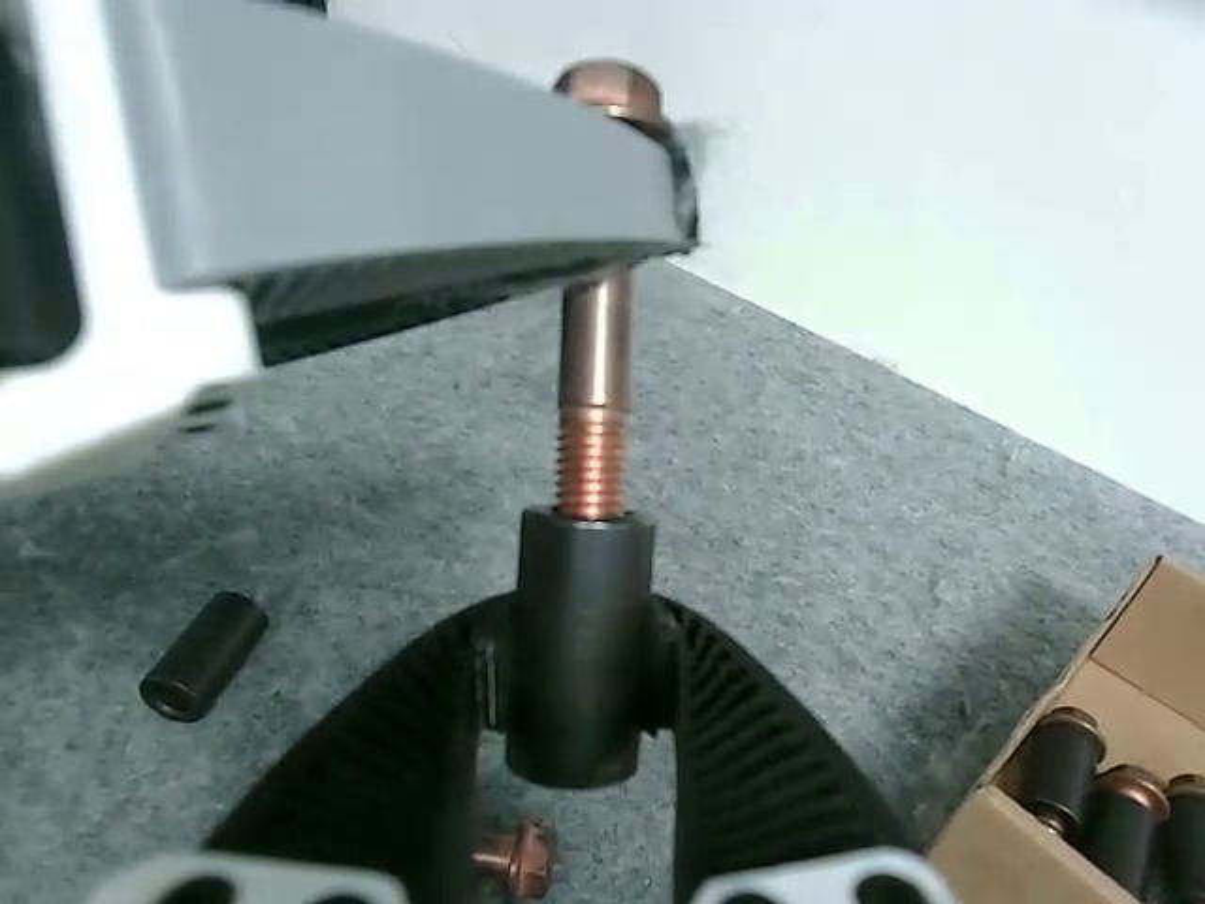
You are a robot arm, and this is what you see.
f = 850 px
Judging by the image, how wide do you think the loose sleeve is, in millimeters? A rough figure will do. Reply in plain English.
Close to 19 millimeters.
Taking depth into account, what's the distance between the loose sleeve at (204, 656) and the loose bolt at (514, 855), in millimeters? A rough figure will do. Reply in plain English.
Roughly 99 millimeters in a straight line.
